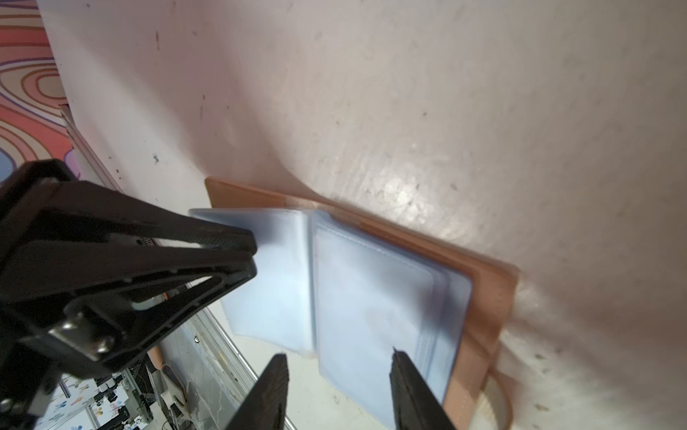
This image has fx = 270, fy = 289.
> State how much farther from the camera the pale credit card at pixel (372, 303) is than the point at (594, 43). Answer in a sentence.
The pale credit card at pixel (372, 303) is 67mm farther back.
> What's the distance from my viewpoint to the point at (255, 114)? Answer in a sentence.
It's roughly 137mm from the lens.
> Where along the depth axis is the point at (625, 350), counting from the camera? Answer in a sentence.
The depth is 76mm.
